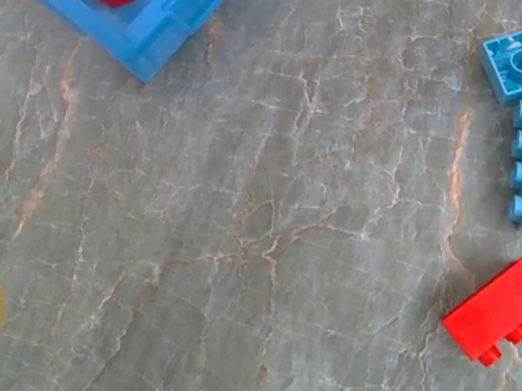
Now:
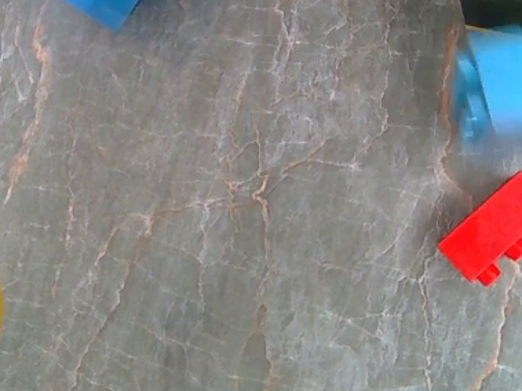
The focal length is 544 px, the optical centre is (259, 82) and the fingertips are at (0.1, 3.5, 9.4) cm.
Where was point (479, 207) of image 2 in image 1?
[483, 287]
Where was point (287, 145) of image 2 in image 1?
[300, 208]
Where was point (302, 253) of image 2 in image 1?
[306, 316]
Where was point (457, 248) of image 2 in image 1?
[461, 326]
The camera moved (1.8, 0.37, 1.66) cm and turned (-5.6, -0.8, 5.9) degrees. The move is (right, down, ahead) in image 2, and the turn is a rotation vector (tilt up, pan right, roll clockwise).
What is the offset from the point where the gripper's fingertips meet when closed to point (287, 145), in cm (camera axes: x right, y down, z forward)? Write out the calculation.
Match in image 1: (300, 208)
Lens distortion: small
With the camera's turn undone = (300, 208) rotated by (5.6, 0.8, -5.9) degrees = (317, 148)
Shift in x = 317 − 287 = 30 px
Pixels from centre = 317 − 259 = 58 px
Depth = (focal length × move right − pixels from centre × move ahead) / shift = (544 × 1.8 − 58 × 1.66) / 30 = (979.2 − 96.28) / 30 = 882.92 / 30 = 29.4 cm
Right of the camera = (x − centre x) × depth / focal length = (287 − 259) × 29.4 / 544 = 1.5 cm
Down from the camera = (y − centre y) × depth / focal length = (145 − 82) × 29.4 / 544 = 3.4 cm
Offset = (right, down, depth) − fingertips = (1.5, 3.4, 29.4) − (0.1, 3.5, 9.4) = (1.4, -0.1, 20.0) cm
Between the fingers? no
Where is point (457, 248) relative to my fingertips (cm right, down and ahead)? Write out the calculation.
Match in image 1: (461, 326)
Lens distortion: small
With the camera's turn undone = (461, 326) rotated by (5.6, 0.8, -5.9) degrees = (483, 244)
Shift in x = 483 − 457 = 26 px
Pixels from centre = 483 − 259 = 224 px
Depth = (focal length × move right − pixels from centre × move ahead) / shift = (544 × 1.8 − 224 × 1.66) / 26 = (979.2 − 371.84) / 26 = 607.36 / 26 = 23.4 cm
Right of the camera ≈ 8.6 cm
Down from the camera ≈ 7.2 cm
Offset = (right, down, depth) − fingertips = (8.6, 7.2, 23.4) − (0.1, 3.5, 9.4) = (8.5, 3.7, 14.0) cm
Between the fingers? no
